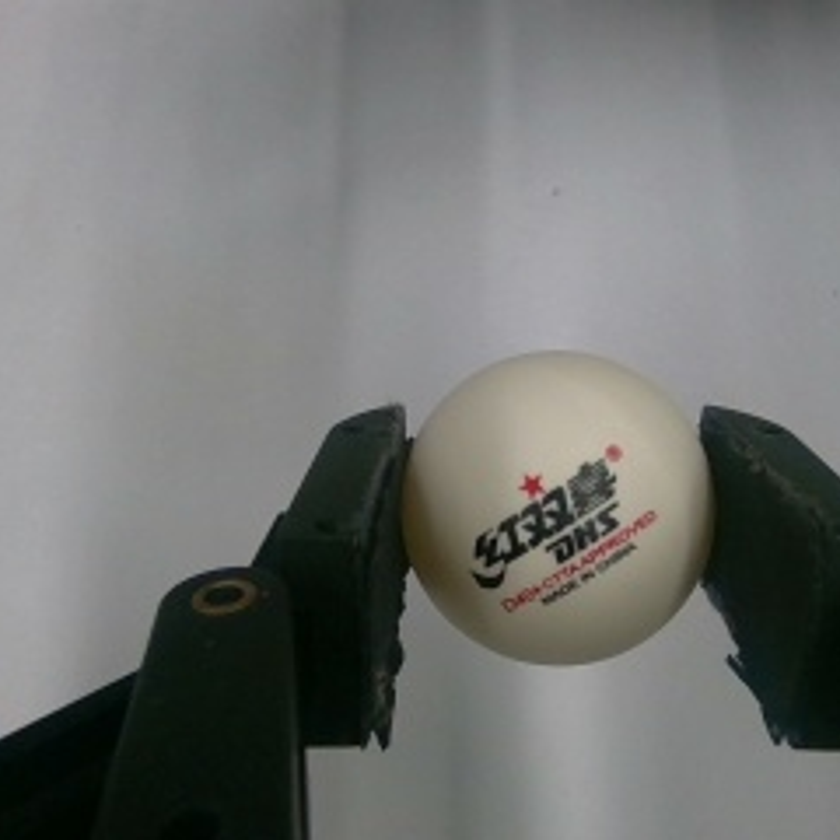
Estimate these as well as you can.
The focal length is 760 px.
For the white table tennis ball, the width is 0.037 metres.
